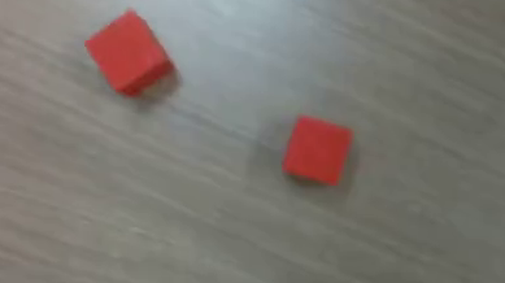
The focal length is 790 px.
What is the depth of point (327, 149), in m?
0.347
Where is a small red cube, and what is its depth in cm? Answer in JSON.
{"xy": [126, 49], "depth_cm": 34.4}
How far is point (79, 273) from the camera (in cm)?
38.2
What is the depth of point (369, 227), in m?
0.375
